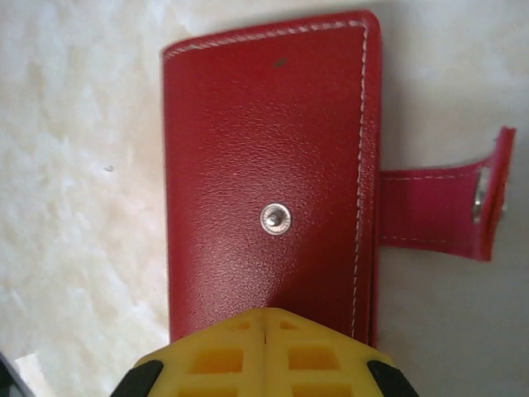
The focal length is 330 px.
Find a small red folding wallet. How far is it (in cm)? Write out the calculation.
Pixel: (264, 141)
Edge pixels: (167, 183), (507, 174)
Size in the image = √((507 − 167)² + (183 − 174)²) = 340 px
True size ≈ 9.5 cm
Depth = focal length × true size / size in the image = 330 × 9.5 / 340 = 9.2 cm
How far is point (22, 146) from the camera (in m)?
0.21
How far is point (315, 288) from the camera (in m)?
0.09
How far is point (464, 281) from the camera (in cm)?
8.3
